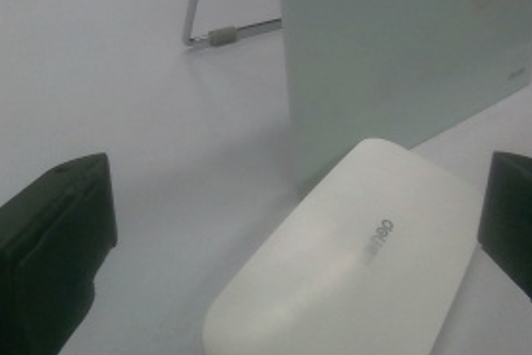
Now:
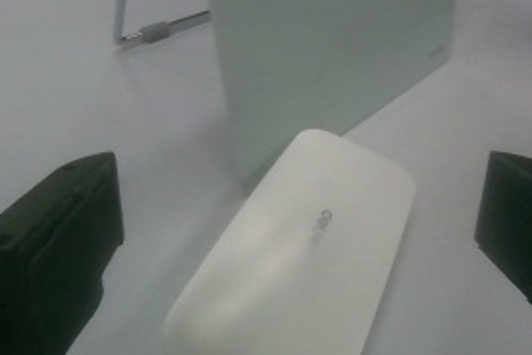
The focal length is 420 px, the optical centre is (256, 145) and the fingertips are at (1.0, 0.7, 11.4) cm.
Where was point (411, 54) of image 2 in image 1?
[488, 73]
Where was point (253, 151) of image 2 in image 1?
[311, 155]
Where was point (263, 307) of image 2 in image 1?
[309, 315]
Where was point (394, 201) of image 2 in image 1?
[463, 219]
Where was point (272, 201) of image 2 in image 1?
[328, 206]
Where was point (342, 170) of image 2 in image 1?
[406, 182]
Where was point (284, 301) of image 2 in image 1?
[333, 311]
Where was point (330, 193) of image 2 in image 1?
[392, 204]
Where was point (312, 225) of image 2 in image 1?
[370, 234]
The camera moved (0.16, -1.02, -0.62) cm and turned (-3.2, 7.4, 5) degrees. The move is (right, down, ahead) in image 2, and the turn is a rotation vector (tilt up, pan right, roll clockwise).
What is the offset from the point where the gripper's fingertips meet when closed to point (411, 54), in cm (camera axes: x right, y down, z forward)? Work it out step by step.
Match in image 1: (488, 73)
Lens distortion: small, but the parallax is too slight for a reliable depth
Depth ≈ 28.0 cm
Right of the camera = (x - centre x) · depth / focal length = (411 - 256) · 28.0 / 420 = 10.3 cm
Down from the camera = (y - centre y) · depth / focal length = (54 - 145) · 28.0 / 420 = -6.1 cm
From the fingertips = (right, down, depth) - fingertips = (10.3, -6.1, 28.0) - (1.0, 0.7, 11.4) = (9.3, -6.8, 16.6) cm
If I closed now, would that point be between the fingertips? no
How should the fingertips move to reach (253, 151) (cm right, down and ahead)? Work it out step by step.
Match in image 1: (311, 155)
Lens distortion: small
Without the rotation = (311, 155) rotated by (3.2, -7.4, -5) degrees = (256, 129)
Shift in y = 129 - 151 = -22 px
Pixels from centre = 129 - 145 = -16 px
Depth = (focal length · move down - pixels from centre · move ahead) / shift = (420 · (-1.02) - (-16) · (-0.62)) / (-22) = (-428.4 - 9.92) / (-22) = -438.32 / (-22) = 19.9 cm
Right of the camera = (x - centre x) · depth / focal length = (253 - 256) · 19.9 / 420 = -0.1 cm
Down from the camera = (y - centre y) · depth / focal length = (151 - 145) · 19.9 / 420 = 0.3 cm
From the fingertips = (right, down, depth) - fingertips = (-0.1, 0.3, 19.9) - (1.0, 0.7, 11.4) = (-1.1, -0.4, 8.5) cm
If I closed now, would that point be between the fingertips? no
